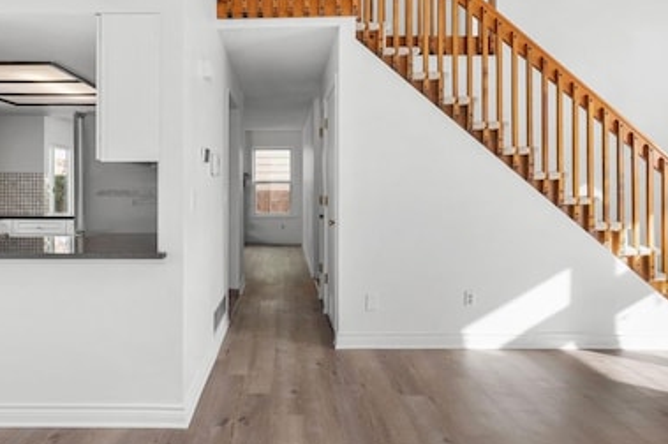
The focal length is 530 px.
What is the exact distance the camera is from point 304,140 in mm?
10286

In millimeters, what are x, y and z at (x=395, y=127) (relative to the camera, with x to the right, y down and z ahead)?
(456, -732, 4081)

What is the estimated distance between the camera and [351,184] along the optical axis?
13.4 feet

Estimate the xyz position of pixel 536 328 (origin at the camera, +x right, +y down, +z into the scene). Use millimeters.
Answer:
(1502, 787, 4276)

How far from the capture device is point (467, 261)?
13.8ft

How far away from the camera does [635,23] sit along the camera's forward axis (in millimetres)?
5335

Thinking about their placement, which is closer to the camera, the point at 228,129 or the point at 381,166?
the point at 381,166

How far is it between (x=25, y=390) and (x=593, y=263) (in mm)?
3924

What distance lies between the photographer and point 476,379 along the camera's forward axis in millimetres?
3596

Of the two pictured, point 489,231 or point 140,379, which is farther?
point 489,231

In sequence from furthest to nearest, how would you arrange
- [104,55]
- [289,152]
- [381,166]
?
[289,152], [381,166], [104,55]

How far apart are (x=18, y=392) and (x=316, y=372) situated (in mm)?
1789

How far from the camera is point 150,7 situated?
101 inches

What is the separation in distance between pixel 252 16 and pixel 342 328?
97.7 inches

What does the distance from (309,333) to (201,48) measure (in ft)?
8.22

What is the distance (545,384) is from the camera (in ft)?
11.7

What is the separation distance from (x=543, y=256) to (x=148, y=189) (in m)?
3.68

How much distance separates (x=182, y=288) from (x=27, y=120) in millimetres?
3751

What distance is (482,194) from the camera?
4174mm

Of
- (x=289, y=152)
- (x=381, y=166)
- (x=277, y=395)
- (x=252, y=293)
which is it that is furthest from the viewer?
(x=289, y=152)

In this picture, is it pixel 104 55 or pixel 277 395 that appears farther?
pixel 277 395

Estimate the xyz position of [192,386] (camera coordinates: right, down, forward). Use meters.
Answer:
(-0.79, 0.91, 2.93)

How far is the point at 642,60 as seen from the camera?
5.37m
